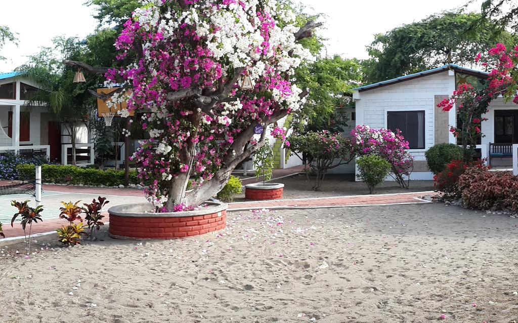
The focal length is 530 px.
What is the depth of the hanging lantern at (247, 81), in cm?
816.4
